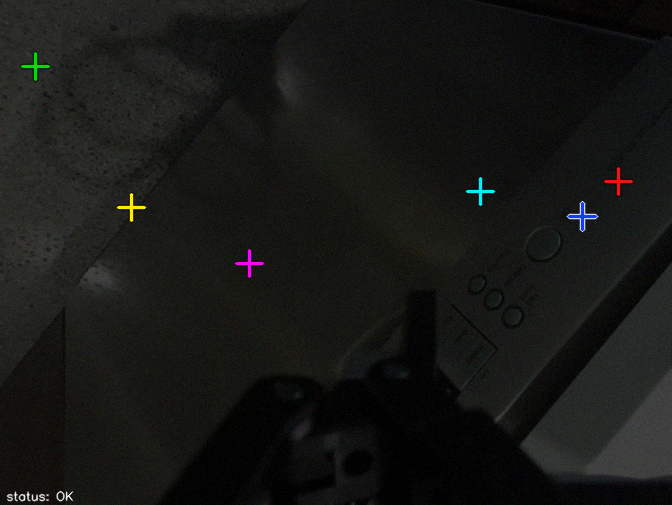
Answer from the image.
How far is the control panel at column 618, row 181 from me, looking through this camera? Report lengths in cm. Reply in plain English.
Looks like 34.4 centimeters.

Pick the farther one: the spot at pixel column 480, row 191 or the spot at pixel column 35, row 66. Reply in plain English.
The spot at pixel column 35, row 66 is the more distant one.

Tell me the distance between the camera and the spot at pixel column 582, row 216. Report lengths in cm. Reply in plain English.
Roughly 34.9 centimeters.

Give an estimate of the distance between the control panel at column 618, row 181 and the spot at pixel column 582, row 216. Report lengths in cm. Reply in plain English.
Roughly 2.7 centimeters.

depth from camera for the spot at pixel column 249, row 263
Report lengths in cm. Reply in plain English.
It's roughly 69.9 centimeters from the lens.

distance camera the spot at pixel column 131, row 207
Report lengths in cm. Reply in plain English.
Roughly 104.7 centimeters.

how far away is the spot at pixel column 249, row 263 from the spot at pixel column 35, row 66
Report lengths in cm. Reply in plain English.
That's roughly 45.8 centimeters.

